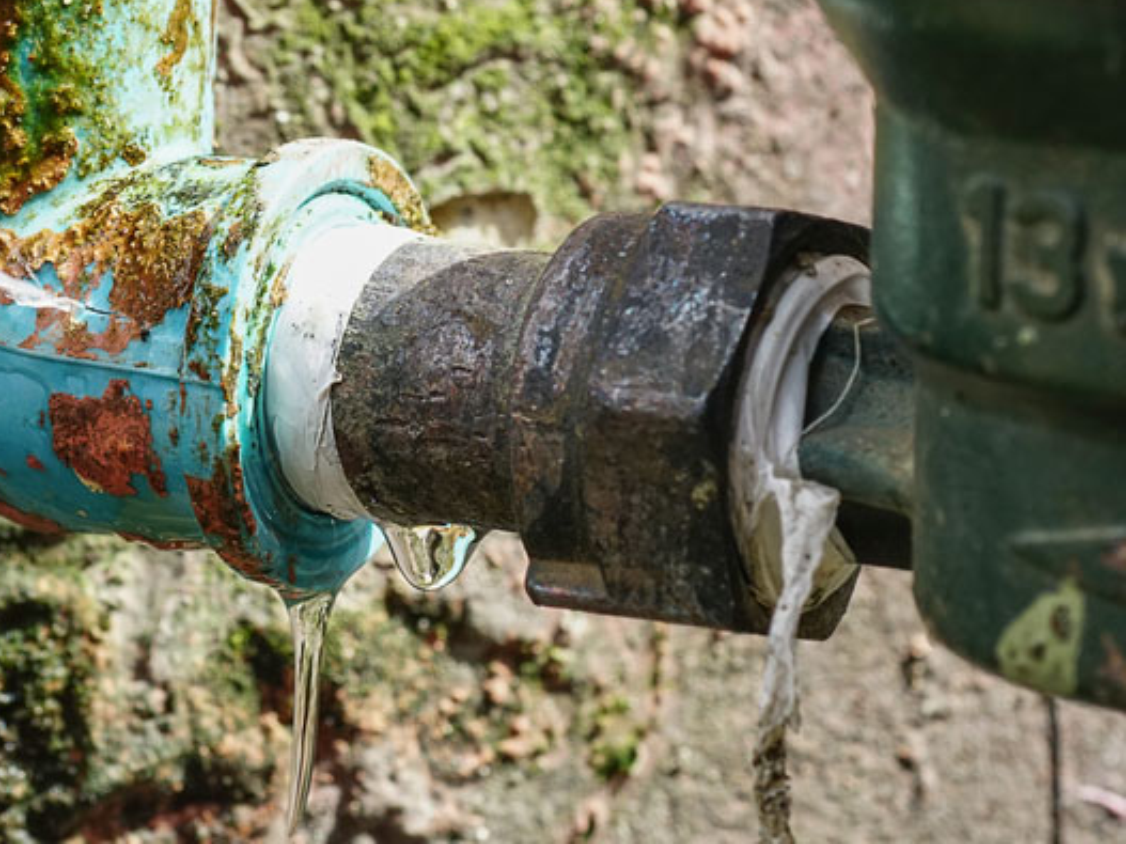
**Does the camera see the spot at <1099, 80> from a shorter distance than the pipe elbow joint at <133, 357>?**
yes

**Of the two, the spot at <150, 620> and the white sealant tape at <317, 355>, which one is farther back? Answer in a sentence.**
Of the spot at <150, 620> and the white sealant tape at <317, 355>, the camera is farther from the spot at <150, 620>.

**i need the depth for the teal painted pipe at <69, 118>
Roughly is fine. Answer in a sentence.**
The range from the camera to the teal painted pipe at <69, 118> is 27 centimetres.

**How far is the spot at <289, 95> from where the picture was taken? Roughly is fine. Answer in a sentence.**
From the lens, the spot at <289, 95> is about 34 centimetres away.

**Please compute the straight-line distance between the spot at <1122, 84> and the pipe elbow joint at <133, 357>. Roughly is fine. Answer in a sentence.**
The distance of the spot at <1122, 84> from the pipe elbow joint at <133, 357> is about 9 centimetres.

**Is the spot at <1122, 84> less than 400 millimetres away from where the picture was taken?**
yes

